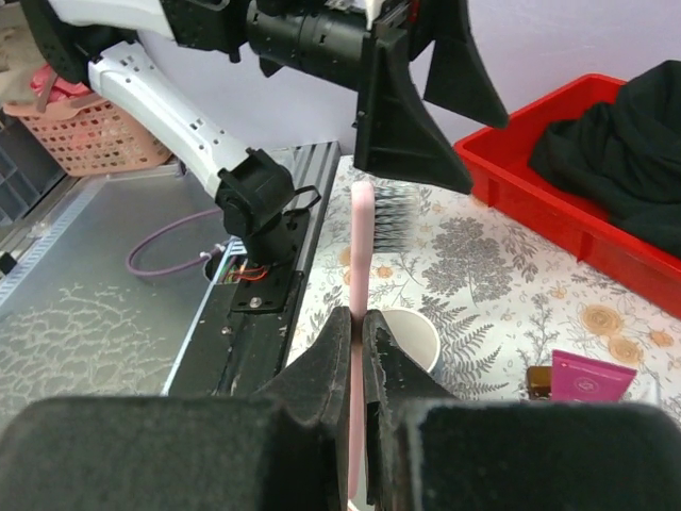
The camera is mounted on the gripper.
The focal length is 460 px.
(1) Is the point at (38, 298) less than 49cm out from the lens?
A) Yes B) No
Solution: B
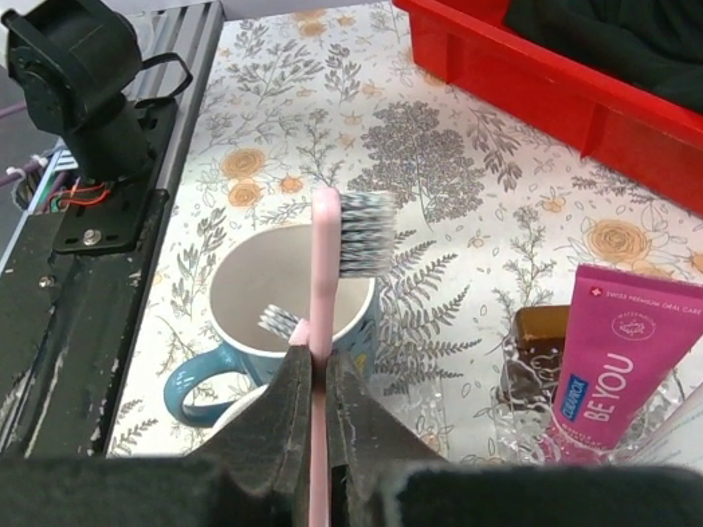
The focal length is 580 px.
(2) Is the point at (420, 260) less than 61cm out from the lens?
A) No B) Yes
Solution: B
